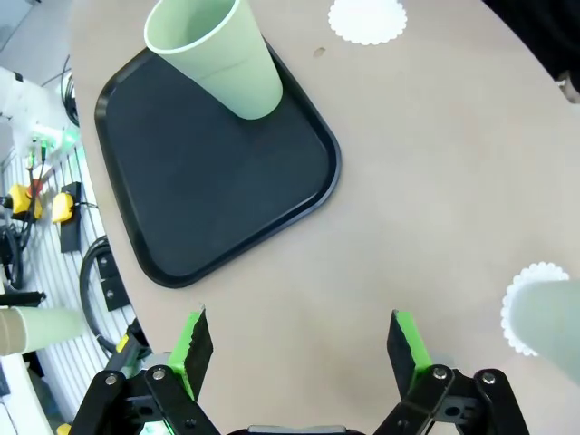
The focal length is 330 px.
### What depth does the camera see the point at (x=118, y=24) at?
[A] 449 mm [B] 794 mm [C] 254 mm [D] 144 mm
[A] 449 mm

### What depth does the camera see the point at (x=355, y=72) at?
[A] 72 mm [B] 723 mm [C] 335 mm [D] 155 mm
[C] 335 mm

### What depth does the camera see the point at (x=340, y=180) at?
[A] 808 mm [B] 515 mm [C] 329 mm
[C] 329 mm

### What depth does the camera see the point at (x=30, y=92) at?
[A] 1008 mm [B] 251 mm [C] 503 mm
[C] 503 mm

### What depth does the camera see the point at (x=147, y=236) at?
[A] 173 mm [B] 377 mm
[B] 377 mm

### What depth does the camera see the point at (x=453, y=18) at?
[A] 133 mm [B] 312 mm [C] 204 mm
[B] 312 mm

